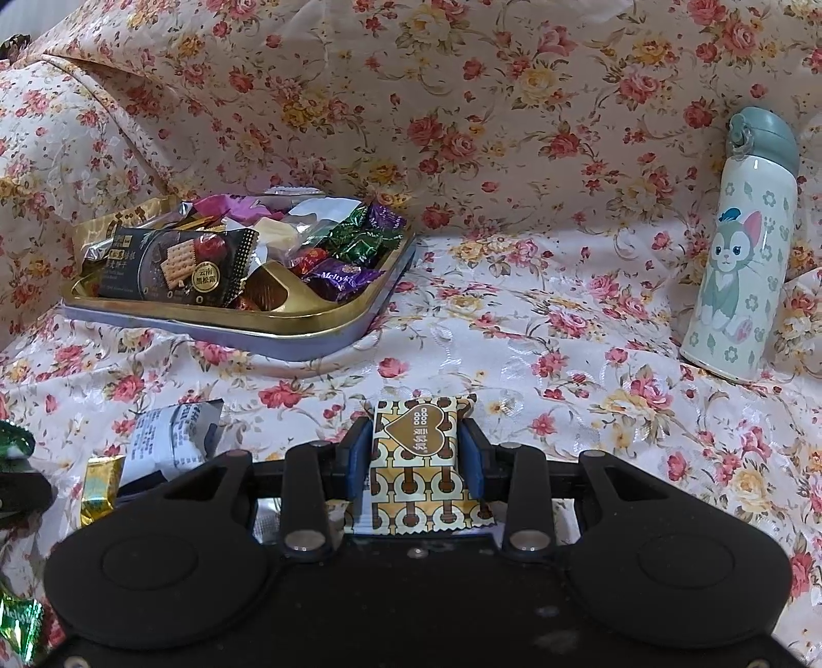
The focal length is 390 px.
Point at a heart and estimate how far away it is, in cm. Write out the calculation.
Pixel: (415, 430)
Edge pixels: (400, 446), (445, 415)
Span in pixels = sqrt((445 - 400)^2 + (446 - 415)^2) = 55 px
True span: about 2.0 cm
Distance from the camera = focal length * true span / span in pixels = 390 * 2.0 / 55 = 14.2 cm
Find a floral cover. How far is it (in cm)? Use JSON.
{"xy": [549, 142], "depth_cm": 25.5}
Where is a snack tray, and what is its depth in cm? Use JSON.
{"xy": [295, 326], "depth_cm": 18.7}
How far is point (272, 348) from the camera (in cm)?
18.9
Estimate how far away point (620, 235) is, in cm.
28.0
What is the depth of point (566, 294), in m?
0.298
